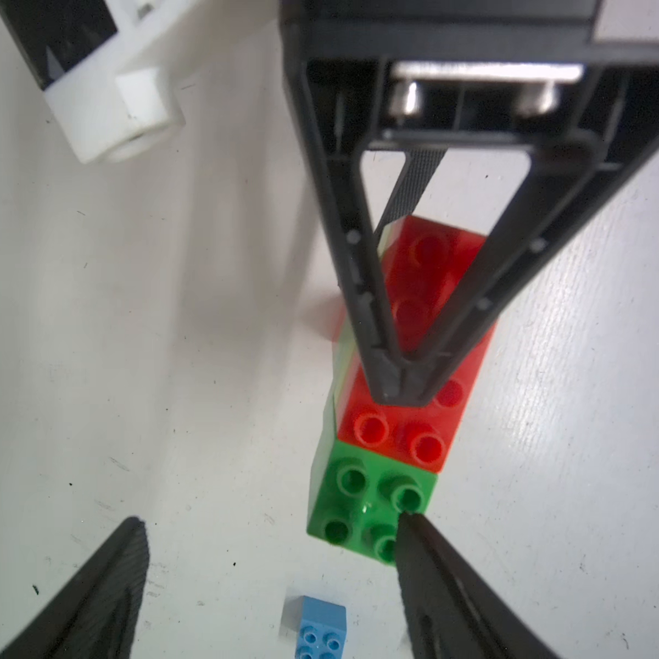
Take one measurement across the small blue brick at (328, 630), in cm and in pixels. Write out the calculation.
Physical size ≈ 3.2 cm
Opposite edges: (298, 627), (346, 633)
Apparent size = √((346 - 298)² + (633 - 627)²) = 48 px
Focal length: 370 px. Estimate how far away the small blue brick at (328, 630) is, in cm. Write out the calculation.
Distance from the camera = focal length · physical size / apparent size = 370 · 3.2 / 48 = 24.7 cm
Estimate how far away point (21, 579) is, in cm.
31.2
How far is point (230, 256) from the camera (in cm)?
24.4
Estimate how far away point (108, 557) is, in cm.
7.9
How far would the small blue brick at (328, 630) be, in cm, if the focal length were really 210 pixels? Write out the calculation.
Distance from the camera = focal length · physical size / apparent size = 210 · 3.2 / 48 = 14.0 cm
